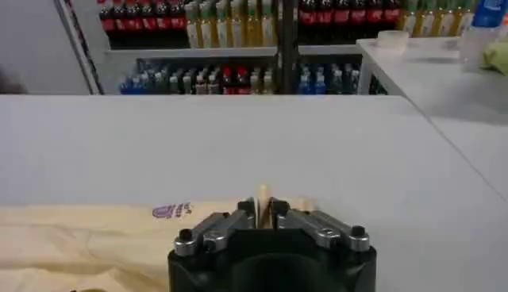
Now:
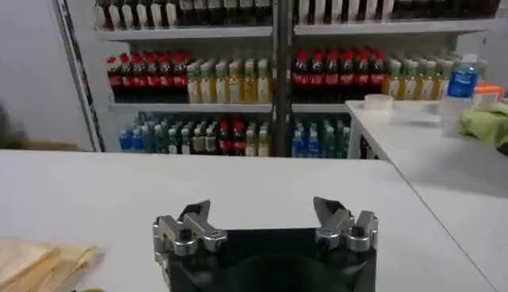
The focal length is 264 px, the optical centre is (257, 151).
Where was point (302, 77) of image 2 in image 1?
[310, 15]
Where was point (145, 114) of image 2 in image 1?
[144, 63]
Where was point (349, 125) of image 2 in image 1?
[359, 68]
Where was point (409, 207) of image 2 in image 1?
[427, 138]
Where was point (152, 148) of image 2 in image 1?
hidden
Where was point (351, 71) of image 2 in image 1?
[363, 7]
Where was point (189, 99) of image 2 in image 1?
[189, 43]
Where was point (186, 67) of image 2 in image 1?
[184, 7]
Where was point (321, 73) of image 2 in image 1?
[330, 9]
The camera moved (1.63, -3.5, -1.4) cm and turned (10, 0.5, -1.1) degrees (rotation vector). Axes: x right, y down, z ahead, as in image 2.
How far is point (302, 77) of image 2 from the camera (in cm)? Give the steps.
Match in image 1: (310, 15)
Lens distortion: small
Corrected for the turn = (310, 15) rotated by (-10, -0.5, 1.1) degrees = (306, 70)
Shift in y = 70 − 77 = -7 px, too small to triangulate
Estimated depth ≈ 126.4 cm
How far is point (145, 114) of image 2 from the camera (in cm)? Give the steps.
Match in image 1: (144, 63)
Lens distortion: small
Corrected for the turn = (144, 63) rotated by (-10, -0.5, 1.1) degrees = (147, 110)
Shift in y = 110 − 114 = -4 px, too small to triangulate
Estimated depth ≈ 168.6 cm
